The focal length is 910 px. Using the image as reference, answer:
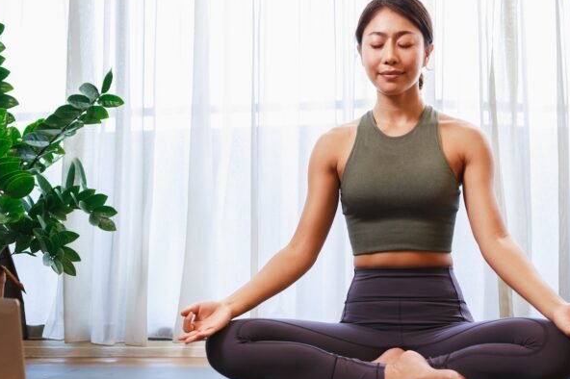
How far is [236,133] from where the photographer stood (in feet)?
10.3

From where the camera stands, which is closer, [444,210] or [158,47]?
[444,210]

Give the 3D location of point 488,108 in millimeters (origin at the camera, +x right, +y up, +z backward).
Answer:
(667, 267, -3001)

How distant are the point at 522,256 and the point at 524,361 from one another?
0.93 feet

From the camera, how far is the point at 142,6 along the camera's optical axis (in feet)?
10.5

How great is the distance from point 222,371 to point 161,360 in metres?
0.91

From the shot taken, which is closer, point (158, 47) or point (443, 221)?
point (443, 221)

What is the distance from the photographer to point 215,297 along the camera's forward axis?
10.2 feet

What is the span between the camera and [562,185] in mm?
2939

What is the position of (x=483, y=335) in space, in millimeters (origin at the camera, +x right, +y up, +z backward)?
(450, -331, -2074)

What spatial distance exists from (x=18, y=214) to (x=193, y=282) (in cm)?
64

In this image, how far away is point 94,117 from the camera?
2.87 meters

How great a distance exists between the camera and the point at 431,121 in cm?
238

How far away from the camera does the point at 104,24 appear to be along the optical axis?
10.6ft

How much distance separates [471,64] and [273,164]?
737mm

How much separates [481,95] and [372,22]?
80cm

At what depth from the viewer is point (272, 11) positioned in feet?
10.4

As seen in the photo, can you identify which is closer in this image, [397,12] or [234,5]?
[397,12]

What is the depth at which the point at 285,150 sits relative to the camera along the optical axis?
10.2 feet

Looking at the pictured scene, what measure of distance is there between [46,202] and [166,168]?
1.60ft

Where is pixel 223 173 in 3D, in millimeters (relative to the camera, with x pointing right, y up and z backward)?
(-211, 55, -3143)
